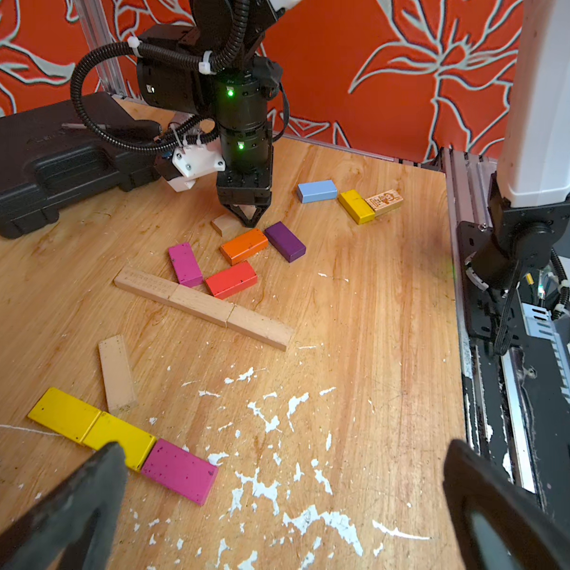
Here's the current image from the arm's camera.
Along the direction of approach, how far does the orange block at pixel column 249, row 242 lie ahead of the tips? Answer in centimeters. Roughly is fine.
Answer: about 36 centimeters
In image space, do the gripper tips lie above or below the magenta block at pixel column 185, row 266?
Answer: below
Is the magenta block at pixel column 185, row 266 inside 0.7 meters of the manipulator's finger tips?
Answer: yes
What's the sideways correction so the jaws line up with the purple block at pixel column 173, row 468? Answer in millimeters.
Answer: 99 millimeters to the left
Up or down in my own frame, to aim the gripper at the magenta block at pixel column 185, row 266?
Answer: down
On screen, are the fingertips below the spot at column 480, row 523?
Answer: no
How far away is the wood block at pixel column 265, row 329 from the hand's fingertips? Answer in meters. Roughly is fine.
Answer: about 0.28 meters
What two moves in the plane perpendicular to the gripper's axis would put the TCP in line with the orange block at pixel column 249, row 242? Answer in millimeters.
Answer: 50 millimeters to the left and 77 millimeters down
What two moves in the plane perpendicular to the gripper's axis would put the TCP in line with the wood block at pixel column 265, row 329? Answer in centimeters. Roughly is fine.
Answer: 2 centimeters to the left and 13 centimeters down
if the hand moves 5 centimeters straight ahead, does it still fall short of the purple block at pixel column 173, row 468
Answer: yes
